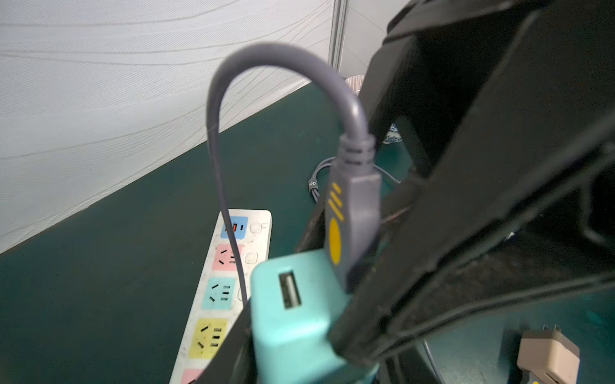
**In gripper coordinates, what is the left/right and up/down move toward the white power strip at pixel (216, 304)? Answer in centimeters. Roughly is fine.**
10 cm to the left; 14 cm down.

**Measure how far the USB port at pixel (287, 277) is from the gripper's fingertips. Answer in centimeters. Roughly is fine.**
About 3 cm.

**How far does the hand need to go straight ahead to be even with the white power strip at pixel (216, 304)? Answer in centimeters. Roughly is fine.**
About 10 cm.

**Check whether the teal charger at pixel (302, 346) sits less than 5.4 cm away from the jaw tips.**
Yes.

